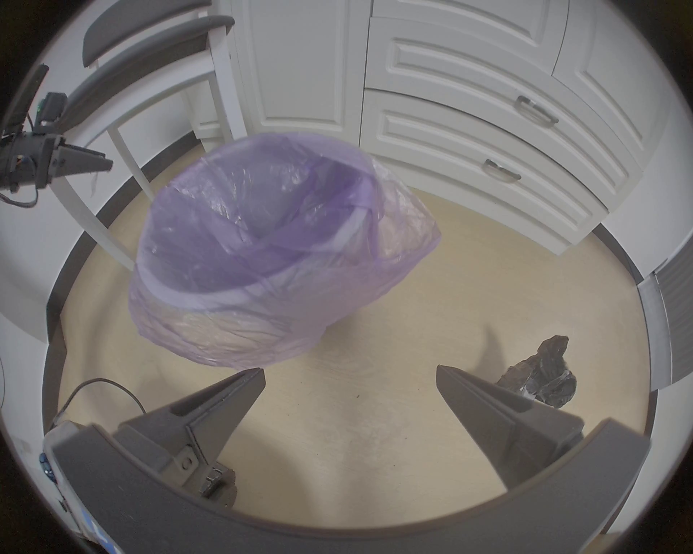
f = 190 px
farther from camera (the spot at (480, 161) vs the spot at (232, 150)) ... the spot at (480, 161)
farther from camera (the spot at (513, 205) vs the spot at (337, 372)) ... the spot at (513, 205)
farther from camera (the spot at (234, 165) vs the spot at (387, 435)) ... the spot at (387, 435)
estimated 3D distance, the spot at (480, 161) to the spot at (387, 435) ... 64 cm
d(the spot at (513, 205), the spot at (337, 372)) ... 64 cm
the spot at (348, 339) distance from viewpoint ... 32 cm
